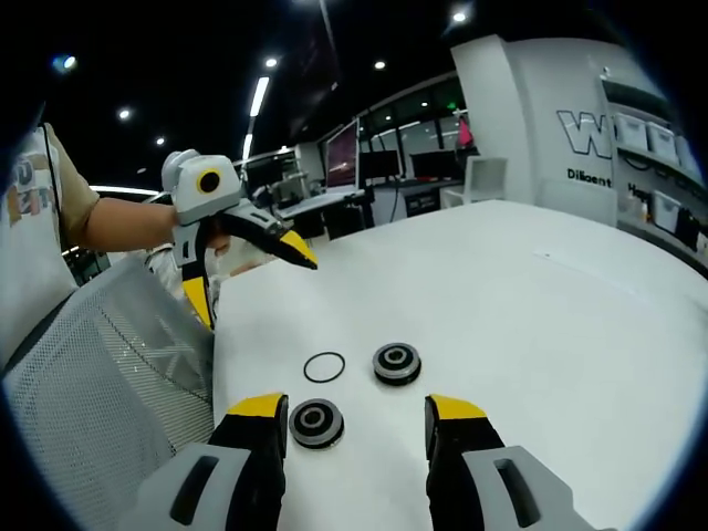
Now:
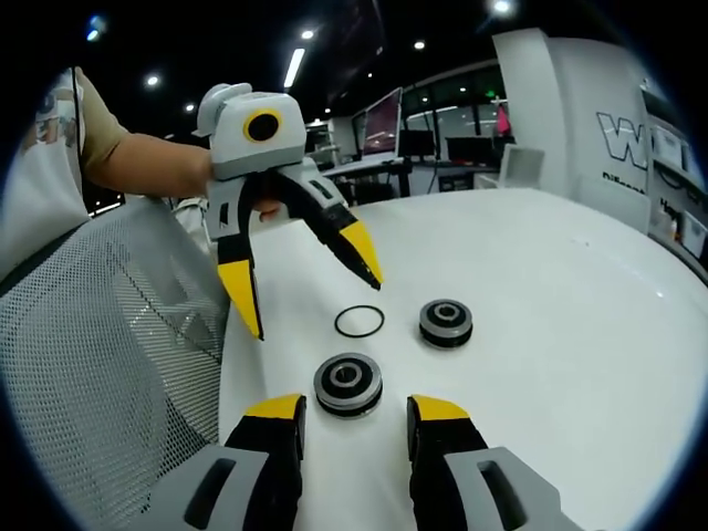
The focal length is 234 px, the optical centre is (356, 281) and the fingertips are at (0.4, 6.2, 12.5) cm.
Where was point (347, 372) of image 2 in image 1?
[313, 415]
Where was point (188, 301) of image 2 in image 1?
[172, 346]
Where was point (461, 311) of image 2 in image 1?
[409, 353]
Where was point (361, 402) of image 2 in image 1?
[326, 438]
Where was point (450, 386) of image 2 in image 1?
[403, 421]
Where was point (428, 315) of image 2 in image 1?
[379, 361]
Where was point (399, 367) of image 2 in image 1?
[359, 406]
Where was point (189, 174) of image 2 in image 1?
[157, 227]
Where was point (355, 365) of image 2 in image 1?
[319, 409]
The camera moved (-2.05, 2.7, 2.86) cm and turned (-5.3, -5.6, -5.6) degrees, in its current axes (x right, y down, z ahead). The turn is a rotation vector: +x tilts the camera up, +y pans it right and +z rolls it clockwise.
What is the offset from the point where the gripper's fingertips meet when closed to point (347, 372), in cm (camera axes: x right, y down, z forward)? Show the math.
Match in image 1: (313, 415)
Lens distortion: too large to triangulate
Depth ≈ 13.6 cm
Right of the camera ≈ -0.5 cm
Down from the camera ≈ 5.6 cm
From the fingertips = (right, down, depth) − fingertips = (-0.5, 5.6, 13.6) − (0.4, 6.2, 12.5) = (-0.9, -0.6, 1.1) cm
Would the fingertips close on that exact spot? maybe
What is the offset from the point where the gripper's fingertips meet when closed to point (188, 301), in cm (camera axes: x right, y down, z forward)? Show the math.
Match in image 1: (172, 346)
Lens distortion: too large to triangulate
Depth ≈ 22.3 cm
Right of the camera ≈ -19.7 cm
Down from the camera ≈ 2.4 cm
From the fingertips = (right, down, depth) − fingertips = (-19.7, 2.4, 22.3) − (0.4, 6.2, 12.5) = (-20.1, -3.8, 9.8) cm
Would the fingertips close on that exact spot? no
